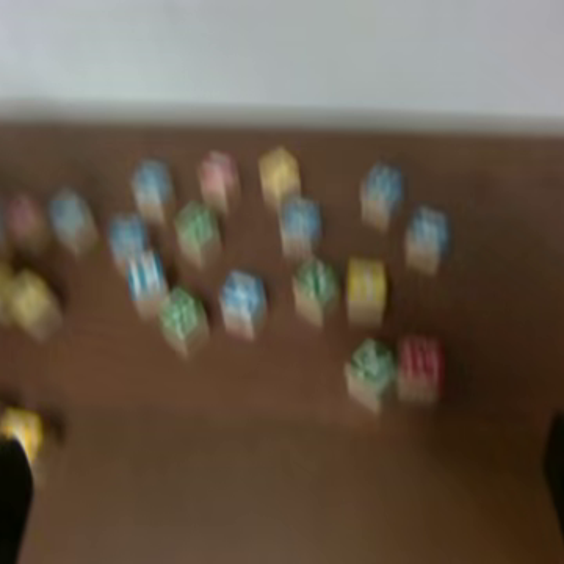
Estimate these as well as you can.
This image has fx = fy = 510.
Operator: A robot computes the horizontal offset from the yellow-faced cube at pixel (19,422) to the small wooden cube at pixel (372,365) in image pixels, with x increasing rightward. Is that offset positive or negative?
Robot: Positive
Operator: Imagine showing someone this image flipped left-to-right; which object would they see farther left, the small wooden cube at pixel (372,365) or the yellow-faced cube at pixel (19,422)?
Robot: The small wooden cube
